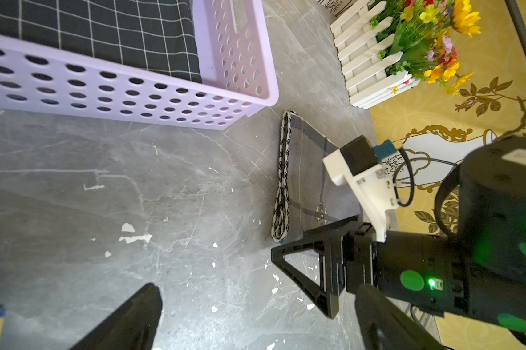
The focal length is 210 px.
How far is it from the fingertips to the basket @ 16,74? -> The gap from the gripper tips to the basket @ 16,74 is around 16.5 cm.
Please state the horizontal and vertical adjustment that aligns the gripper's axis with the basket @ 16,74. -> To line the gripper up with the basket @ 16,74 in its own frame, it should move 12.8 cm to the left and 8.5 cm up.
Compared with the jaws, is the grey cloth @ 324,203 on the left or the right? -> Measured against the claw, the grey cloth @ 324,203 lies right.
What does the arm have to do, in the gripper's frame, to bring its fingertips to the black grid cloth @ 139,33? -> Using the gripper's own axes, the move from the fingertips to the black grid cloth @ 139,33 is 9.5 cm to the left, 11.1 cm up and 14.0 cm forward.
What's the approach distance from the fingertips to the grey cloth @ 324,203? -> The forward offset of the grey cloth @ 324,203 from the gripper's fingertips along the approach axis is 23.6 cm.
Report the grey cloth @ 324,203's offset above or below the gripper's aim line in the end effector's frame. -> For the arm to point straight at the grey cloth @ 324,203, its up/down shift in the gripper's own frame is 10.6 cm down.
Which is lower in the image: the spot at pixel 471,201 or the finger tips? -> In the image, the finger tips appear lower than the spot at pixel 471,201.
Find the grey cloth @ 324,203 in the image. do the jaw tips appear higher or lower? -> In the image, the jaw tips appear lower than the grey cloth @ 324,203.
